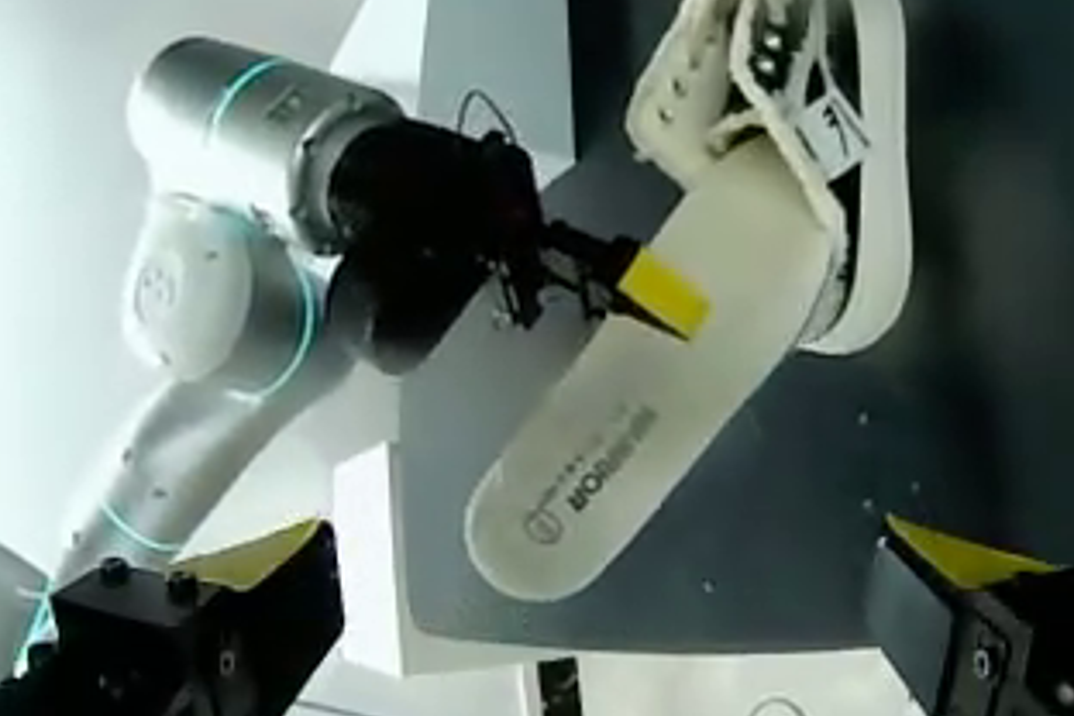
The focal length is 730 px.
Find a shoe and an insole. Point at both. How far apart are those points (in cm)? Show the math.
Shoe: at (810, 84), depth ≈ 31.5 cm
Insole: at (614, 418), depth ≈ 29.1 cm
Difference in the image plane ≈ 17.1 cm
Depth difference = 31.5 − 29.1 = 2.4 cm
Straight-line distance = √(difference in the image plane² + depth difference²) = √(17.1² + 2.4²) = 17.3 cm
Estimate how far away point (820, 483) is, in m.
0.348
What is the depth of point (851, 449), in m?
0.336
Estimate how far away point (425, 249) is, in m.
0.313
